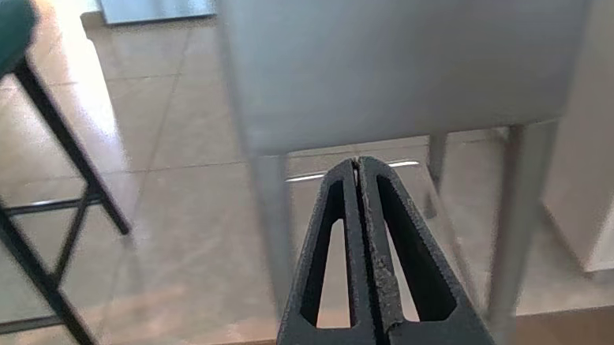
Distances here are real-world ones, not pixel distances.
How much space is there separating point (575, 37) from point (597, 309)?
0.696m

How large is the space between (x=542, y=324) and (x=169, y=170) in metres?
1.050

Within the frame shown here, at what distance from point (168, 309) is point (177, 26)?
1.606 metres

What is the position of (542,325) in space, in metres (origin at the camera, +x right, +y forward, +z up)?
(0.467, 0.975, -0.303)

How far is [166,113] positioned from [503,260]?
130.4 cm

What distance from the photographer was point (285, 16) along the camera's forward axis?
1.605 ft

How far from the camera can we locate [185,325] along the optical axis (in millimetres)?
1050

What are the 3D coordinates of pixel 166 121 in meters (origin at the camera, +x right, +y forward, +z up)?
(-0.460, 1.697, 0.165)

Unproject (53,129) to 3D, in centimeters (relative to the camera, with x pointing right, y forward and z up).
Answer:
(-51.1, 103.7, 8.5)

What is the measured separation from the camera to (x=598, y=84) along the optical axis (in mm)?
863

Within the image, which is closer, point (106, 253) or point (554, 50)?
point (554, 50)

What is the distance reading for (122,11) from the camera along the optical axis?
235.2cm

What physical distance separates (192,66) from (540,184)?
5.251 ft

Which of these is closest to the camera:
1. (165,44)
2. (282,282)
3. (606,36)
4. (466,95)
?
(466,95)

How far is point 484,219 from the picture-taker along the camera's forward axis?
122.5 centimetres

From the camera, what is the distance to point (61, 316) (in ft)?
2.989

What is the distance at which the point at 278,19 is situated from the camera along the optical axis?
49.1 cm

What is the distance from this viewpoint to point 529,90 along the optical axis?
0.565 m

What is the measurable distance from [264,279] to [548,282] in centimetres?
61.6

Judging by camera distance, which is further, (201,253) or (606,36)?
(201,253)

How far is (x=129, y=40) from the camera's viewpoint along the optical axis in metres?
2.250

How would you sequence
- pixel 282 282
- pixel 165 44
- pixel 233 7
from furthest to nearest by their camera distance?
pixel 165 44, pixel 282 282, pixel 233 7

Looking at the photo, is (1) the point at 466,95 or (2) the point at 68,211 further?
(2) the point at 68,211
